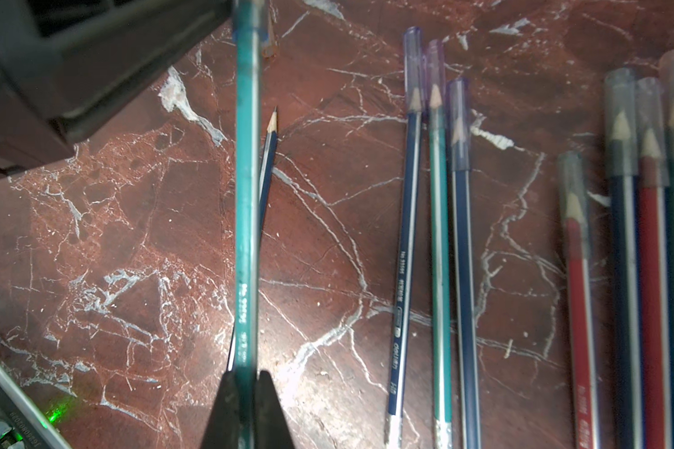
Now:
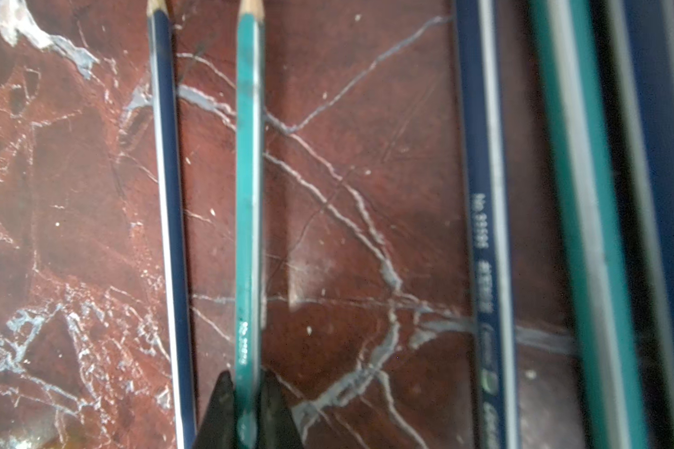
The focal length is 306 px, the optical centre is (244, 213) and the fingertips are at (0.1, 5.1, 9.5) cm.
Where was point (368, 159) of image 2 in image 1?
[361, 227]
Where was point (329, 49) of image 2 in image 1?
[352, 175]
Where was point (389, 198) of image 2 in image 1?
[367, 246]
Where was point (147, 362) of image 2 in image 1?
[213, 313]
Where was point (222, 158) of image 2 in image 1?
[289, 209]
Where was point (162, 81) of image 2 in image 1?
[268, 164]
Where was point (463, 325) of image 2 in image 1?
[390, 309]
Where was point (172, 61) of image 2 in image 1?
[272, 155]
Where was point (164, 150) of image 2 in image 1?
[254, 195]
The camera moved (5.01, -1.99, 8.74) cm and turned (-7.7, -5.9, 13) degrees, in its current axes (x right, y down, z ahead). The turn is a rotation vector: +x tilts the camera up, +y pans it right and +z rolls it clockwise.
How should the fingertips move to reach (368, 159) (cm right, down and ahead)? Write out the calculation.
In image 1: (361, 227)
Lens distortion: small
With the camera's turn undone = (361, 227) rotated by (7.7, 5.9, -13) degrees = (395, 154)
Disparity in x = 395 − 368 = 27 px
Pixels from centre = 395 − 244 = 151 px
Depth = (focal length × move right − pixels from centre × move ahead) ÷ disparity = (306 × 5.01 − 151 × 8.74) ÷ 27 = (1533.06 − 1319.74) ÷ 27 = 213.32 ÷ 27 = 7.9 cm
Right of the camera = (x − centre x) × depth ÷ focal length = (368 − 244) × 7.9 ÷ 306 = 3.2 cm
Down from the camera = (y − centre y) × depth ÷ focal length = (159 − 213) × 7.9 ÷ 306 = -1.4 cm
From the fingertips = (right, down, depth) − fingertips = (3.2, -1.4, 7.9) − (0.1, 5.1, 9.5) = (3.1, -6.5, -1.6) cm
Is that point where the fingertips would close? no
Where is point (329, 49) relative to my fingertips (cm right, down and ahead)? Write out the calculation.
In image 1: (352, 175)
Lens distortion: small, but non-square pixels can throw off triangulation
Depth by eye ≈ 8.1 cm
Right of the camera ≈ 2.3 cm
Down from the camera ≈ -4.0 cm
From the fingertips = (right, down, depth) − fingertips = (2.3, -4.0, 8.1) − (0.1, 5.1, 9.5) = (2.2, -9.1, -1.4) cm
Is that point where the fingertips would close? no
